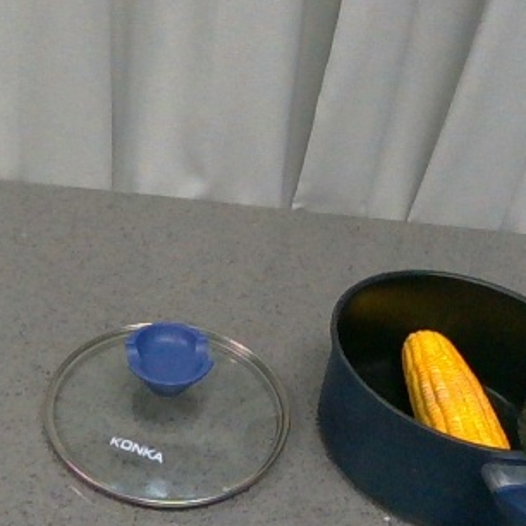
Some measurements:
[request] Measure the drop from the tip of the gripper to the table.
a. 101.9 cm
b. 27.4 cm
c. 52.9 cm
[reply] b
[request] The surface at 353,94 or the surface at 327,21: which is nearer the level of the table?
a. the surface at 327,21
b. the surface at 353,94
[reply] b
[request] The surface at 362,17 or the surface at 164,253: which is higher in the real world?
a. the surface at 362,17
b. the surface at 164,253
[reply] a
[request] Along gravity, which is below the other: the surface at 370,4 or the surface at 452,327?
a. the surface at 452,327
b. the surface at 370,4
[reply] a
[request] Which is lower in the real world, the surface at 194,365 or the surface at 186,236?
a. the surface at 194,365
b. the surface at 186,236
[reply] b
